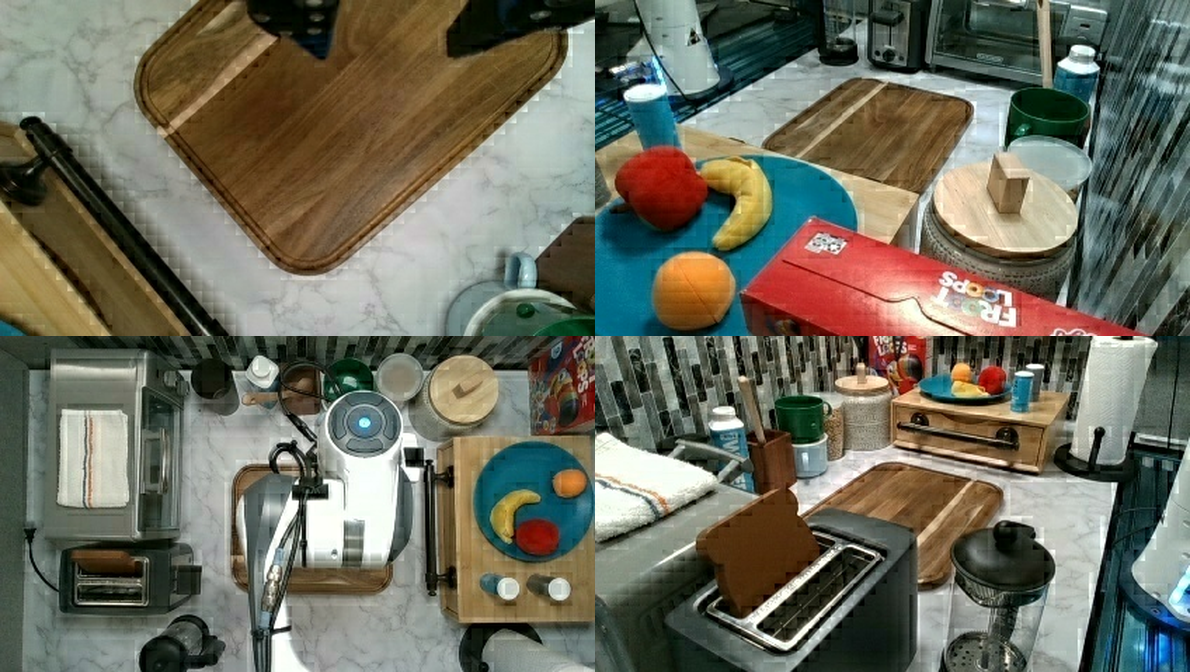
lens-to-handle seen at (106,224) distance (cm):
38
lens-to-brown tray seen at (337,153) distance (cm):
45
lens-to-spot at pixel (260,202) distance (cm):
45
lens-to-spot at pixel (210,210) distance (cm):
47
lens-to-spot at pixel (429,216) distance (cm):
45
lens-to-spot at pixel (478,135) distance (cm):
44
